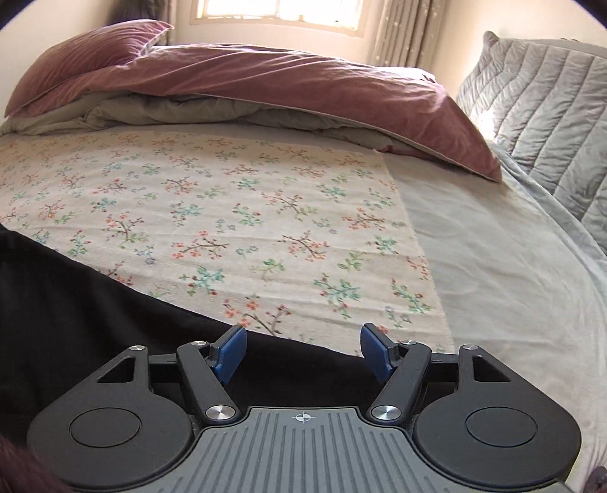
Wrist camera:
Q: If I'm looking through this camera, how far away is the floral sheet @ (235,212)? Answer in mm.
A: 344 mm from the camera.
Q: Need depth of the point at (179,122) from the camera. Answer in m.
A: Roughly 0.57 m.
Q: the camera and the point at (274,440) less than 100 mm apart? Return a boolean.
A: true
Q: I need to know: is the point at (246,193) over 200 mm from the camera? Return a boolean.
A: true
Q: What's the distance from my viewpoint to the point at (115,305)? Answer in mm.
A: Roughly 197 mm.
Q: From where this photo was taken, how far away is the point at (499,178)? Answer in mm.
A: 640 mm or so.
